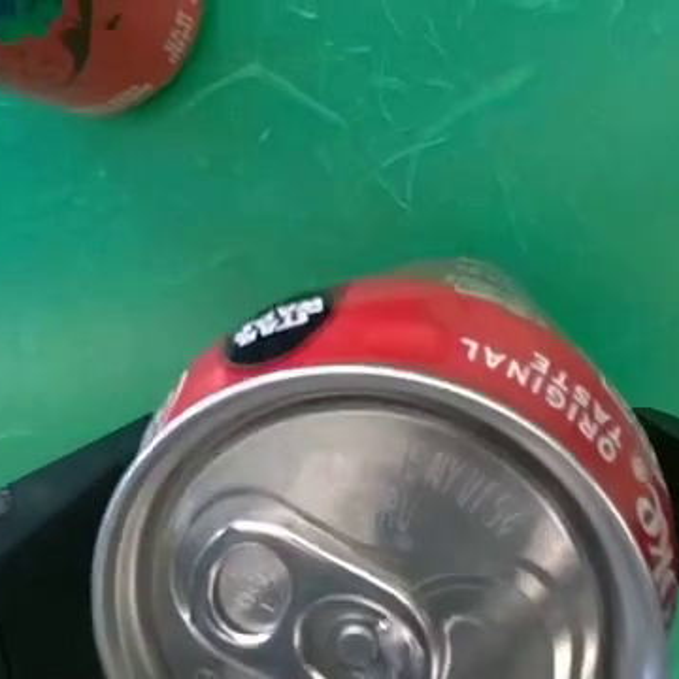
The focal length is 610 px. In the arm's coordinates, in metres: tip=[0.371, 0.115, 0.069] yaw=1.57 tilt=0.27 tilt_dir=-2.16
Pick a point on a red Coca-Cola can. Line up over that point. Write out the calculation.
Red Coca-Cola can: pixel (391, 515)
Where the gripper would land: (419, 443)
Offset right in the picture ≈ 0.002 m
Offset up in the picture ≈ 0.007 m (measured parallel to the ground, though from here the point appears below the landing spot)
Picture right, in the arm's axes = (cos(yaw), sin(yaw)) = (cos(1.57), sin(1.57)) = (0.001, 1.000)
Picture up, in the arm's axes = (-sin(yaw), cos(yaw)) = (-1.000, 0.001)
Move = offset right × picture right + offset up × picture up = 0.002 × (0.001, 1.000) + 0.007 × (-1.000, 0.001) = (-0.007, 0.002) m
Goal = tip + move = (0.371, 0.115) + (-0.007, 0.002) = (0.364, 0.117) m
Length of the move = √((-0.007)² + 0.002²) = 0.007 m
Lined up already (within 0.02 m)? 0.007 < 0.02, so yes
